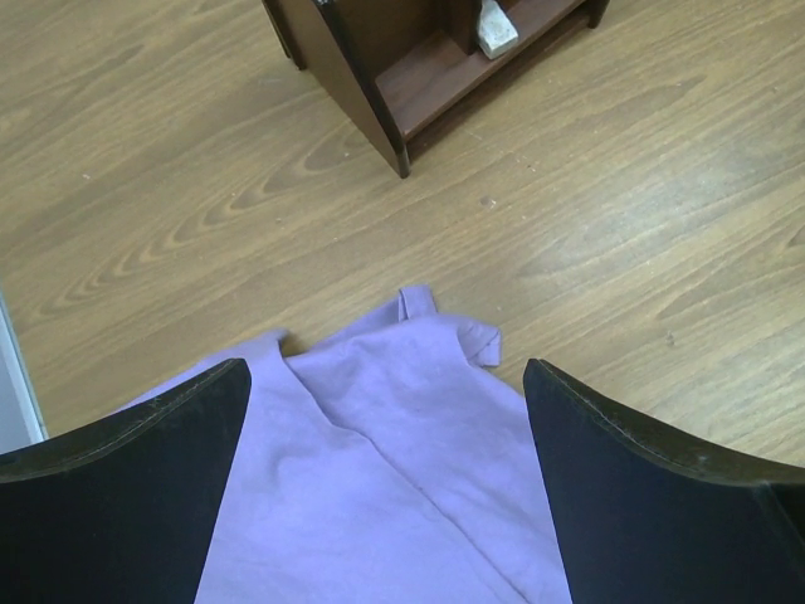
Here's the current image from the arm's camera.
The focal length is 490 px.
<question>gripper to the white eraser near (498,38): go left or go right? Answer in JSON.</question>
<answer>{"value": "right"}</answer>
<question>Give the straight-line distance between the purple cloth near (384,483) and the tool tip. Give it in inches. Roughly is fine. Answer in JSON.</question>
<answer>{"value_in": 7}</answer>
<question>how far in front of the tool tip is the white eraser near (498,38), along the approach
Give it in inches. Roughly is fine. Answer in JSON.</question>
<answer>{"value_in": 9}</answer>
